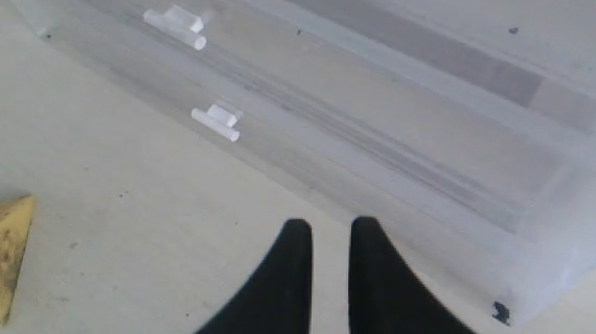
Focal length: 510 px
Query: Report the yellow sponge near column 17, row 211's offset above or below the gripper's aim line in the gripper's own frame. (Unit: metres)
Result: Go 0.073 metres down.
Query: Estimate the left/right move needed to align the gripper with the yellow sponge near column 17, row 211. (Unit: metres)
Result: 0.166 metres to the left, approximately.
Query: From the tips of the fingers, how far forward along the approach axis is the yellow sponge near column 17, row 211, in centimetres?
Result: Looks like 14.2 centimetres.
